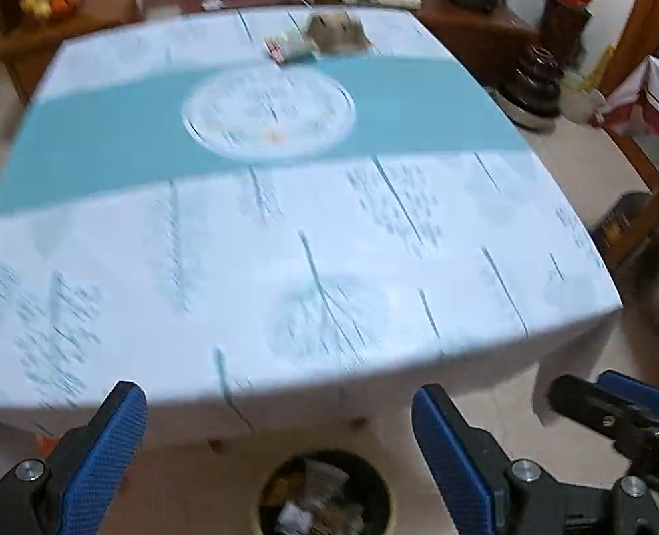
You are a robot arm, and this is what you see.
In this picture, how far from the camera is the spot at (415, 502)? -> 34.3 inches
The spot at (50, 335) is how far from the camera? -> 11.9 inches
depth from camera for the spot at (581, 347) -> 16.9 inches
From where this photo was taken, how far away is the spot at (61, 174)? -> 15.7 inches
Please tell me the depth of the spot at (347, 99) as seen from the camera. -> 20.3 inches
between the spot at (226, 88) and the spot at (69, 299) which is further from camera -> the spot at (226, 88)
